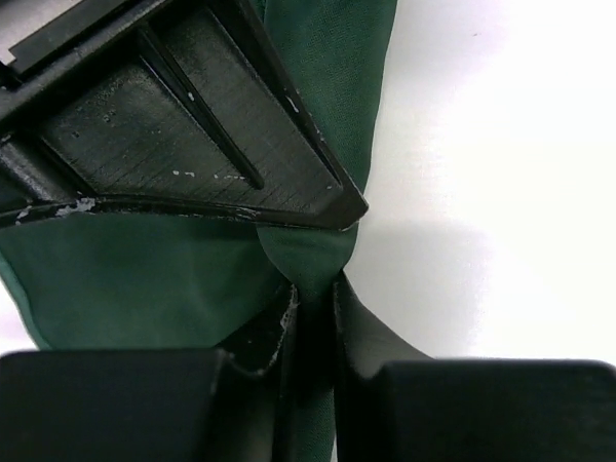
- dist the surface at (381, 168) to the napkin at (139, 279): 4.7 in
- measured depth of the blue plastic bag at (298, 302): not in this picture
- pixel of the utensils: not found
